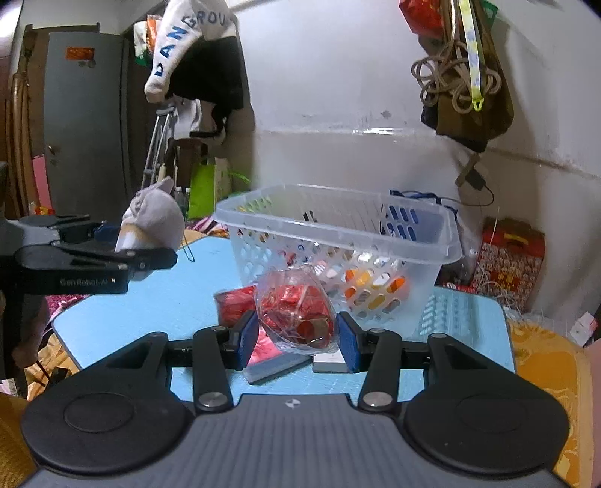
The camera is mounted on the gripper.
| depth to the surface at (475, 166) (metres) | 0.767 |
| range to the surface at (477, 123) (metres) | 0.576 |
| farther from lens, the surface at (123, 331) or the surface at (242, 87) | surface at (242, 87) |
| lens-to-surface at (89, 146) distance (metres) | 1.713 |
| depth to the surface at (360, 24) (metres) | 0.799 |
